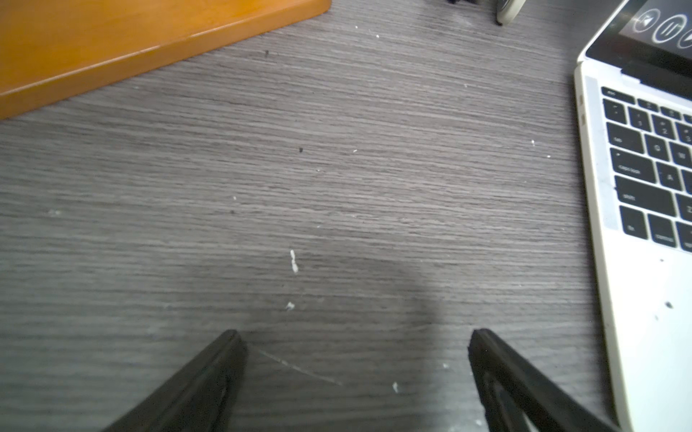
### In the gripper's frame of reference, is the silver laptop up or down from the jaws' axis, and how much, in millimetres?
up by 90 mm

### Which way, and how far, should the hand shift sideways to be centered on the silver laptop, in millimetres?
right by 199 mm

